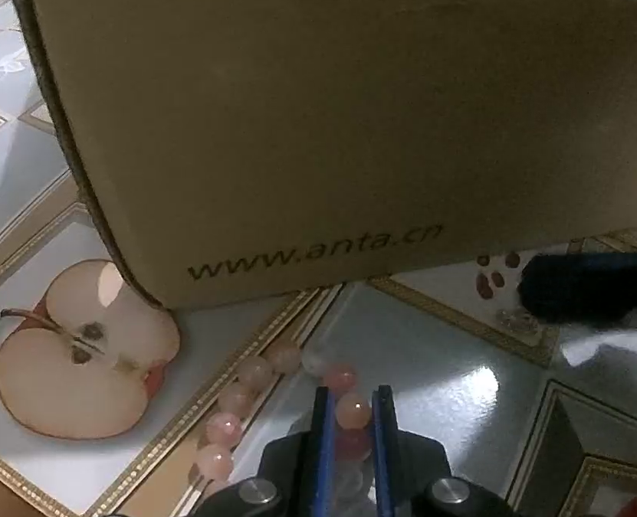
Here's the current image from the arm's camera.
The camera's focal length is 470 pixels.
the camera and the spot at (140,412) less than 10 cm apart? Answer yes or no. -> no
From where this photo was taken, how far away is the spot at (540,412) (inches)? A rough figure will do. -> 5 in from the camera.
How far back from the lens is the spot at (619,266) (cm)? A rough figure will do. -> Looks like 11 cm.
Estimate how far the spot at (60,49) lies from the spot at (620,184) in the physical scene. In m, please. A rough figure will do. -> It's about 0.17 m.
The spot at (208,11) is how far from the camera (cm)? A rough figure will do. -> The spot at (208,11) sits about 7 cm away.
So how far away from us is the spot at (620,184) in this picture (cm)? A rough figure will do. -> Maybe 14 cm.
